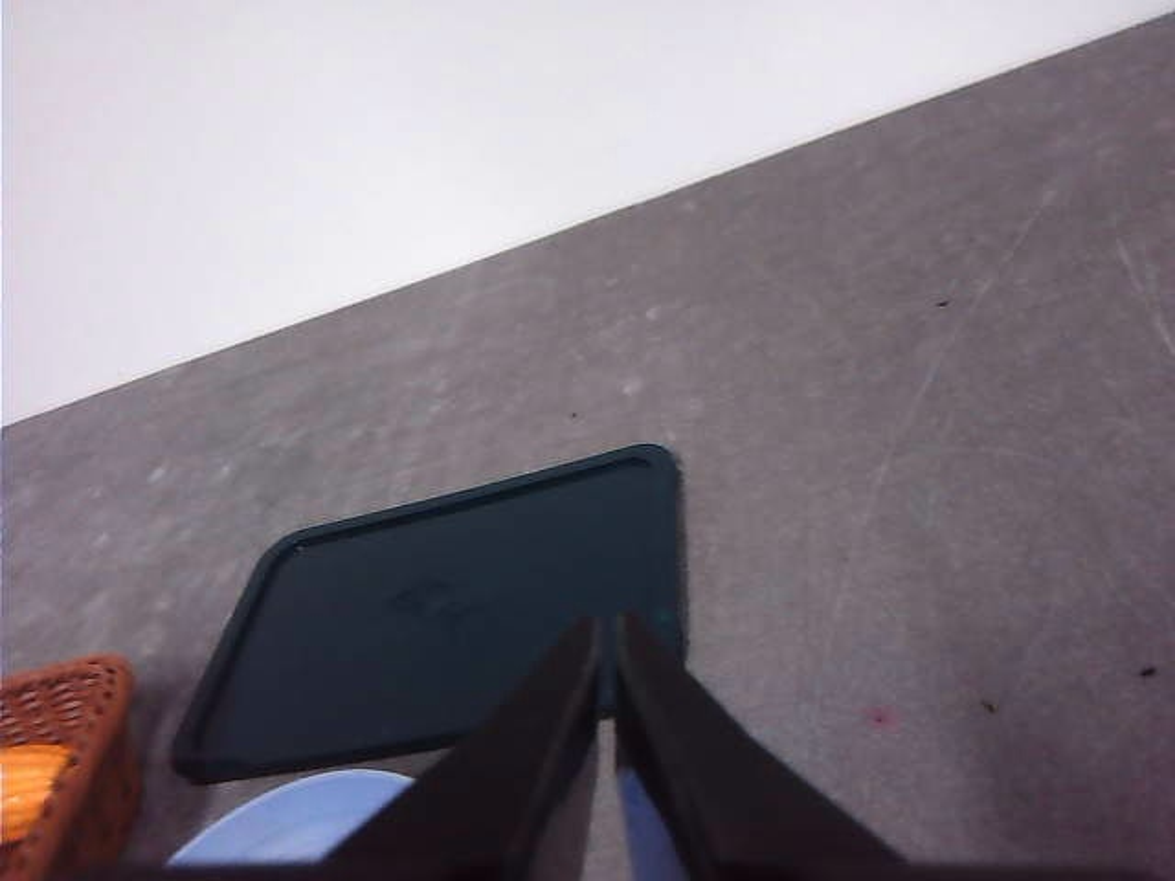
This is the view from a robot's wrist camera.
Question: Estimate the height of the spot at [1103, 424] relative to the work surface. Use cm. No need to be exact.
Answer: 0

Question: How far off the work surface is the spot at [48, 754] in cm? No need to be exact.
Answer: 5

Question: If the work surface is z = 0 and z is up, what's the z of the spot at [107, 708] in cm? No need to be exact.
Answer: 6

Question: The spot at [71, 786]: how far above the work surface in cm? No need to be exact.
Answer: 6

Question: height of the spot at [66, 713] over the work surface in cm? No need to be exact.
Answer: 4

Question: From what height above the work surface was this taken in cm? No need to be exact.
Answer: 29

